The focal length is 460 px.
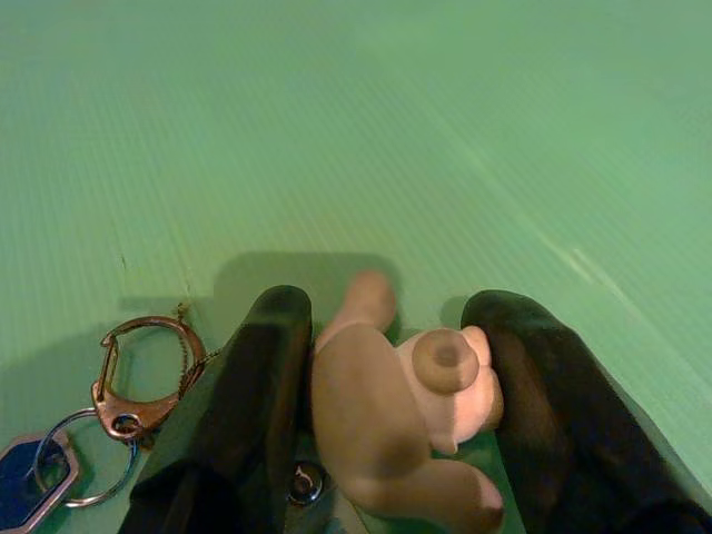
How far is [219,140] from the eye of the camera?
0.461 ft

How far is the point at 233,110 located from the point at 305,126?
0.03 meters

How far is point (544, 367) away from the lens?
70 mm

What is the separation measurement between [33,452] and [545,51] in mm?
189

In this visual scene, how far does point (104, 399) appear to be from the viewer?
0.10 m

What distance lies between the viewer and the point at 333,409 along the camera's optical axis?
0.08 m

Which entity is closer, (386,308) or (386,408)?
(386,408)

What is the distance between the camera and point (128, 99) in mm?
150

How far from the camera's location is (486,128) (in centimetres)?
14.4

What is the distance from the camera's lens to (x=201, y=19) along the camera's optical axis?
0.556ft

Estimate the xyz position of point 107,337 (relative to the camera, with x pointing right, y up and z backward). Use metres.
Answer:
(-0.059, -0.017, -0.106)

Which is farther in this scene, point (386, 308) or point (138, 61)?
point (138, 61)

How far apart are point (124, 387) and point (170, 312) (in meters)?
0.02

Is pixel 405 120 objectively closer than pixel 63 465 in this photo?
No

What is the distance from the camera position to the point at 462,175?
0.442 feet

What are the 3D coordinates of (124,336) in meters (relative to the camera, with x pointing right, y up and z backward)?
(-0.057, -0.017, -0.109)

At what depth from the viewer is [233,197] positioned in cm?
13.0

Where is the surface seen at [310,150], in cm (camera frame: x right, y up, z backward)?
(-1.5, 3.5, -13.9)

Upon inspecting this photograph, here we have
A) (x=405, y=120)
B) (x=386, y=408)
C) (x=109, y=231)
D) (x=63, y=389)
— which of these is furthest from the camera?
(x=405, y=120)

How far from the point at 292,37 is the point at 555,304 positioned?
129 mm

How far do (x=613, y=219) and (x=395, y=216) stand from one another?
0.06 m

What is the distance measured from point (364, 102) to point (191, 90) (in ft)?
0.19

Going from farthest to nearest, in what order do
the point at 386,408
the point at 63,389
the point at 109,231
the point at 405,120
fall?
the point at 405,120
the point at 109,231
the point at 63,389
the point at 386,408
